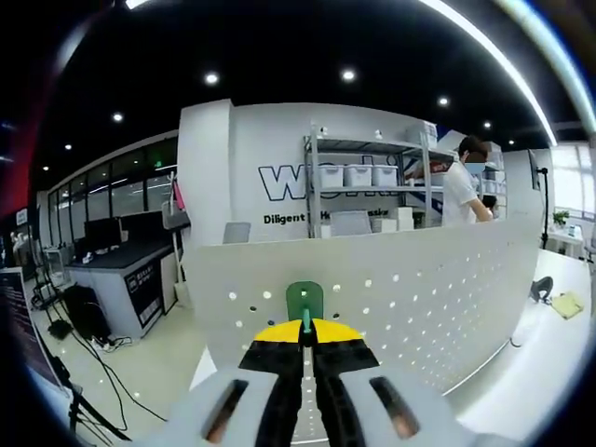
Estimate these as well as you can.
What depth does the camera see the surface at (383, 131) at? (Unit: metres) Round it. 2.65 metres
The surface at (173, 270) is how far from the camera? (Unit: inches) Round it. 78 inches
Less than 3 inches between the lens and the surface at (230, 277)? no
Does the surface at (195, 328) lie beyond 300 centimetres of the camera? no
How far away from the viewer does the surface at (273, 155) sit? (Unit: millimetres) 2463 millimetres
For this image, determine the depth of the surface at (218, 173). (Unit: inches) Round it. 83 inches
